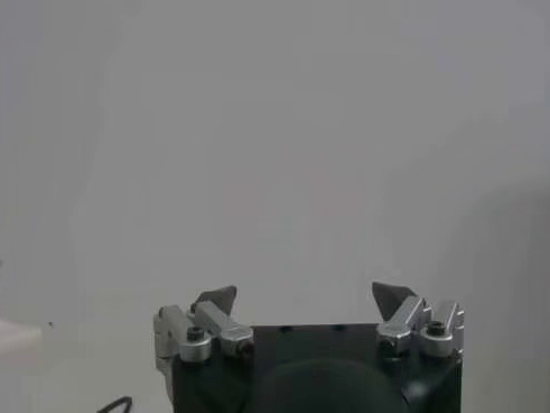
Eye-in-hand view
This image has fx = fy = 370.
Depth of the spot at (14, 226) from the viewer? Answer in cm. Format: JSON
=> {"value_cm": 53.2}
Not the pixel distance, the real one: how far is the spot at (500, 315) from the spot at (465, 241)? Answer in cm. Format: JSON
=> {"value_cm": 11.5}
What's the range from the camera to the spot at (268, 276)? Answer in cm. Format: JSON
=> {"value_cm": 51.6}
Depth to the spot at (188, 99), please. Answer in cm. Format: JSON
=> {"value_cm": 55.2}
how far is it the spot at (14, 226) to the spot at (406, 131)
Answer in cm. Format: JSON
=> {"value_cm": 57.7}
The spot at (465, 241) — depth? Answer in cm. Format: JSON
=> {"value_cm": 51.9}
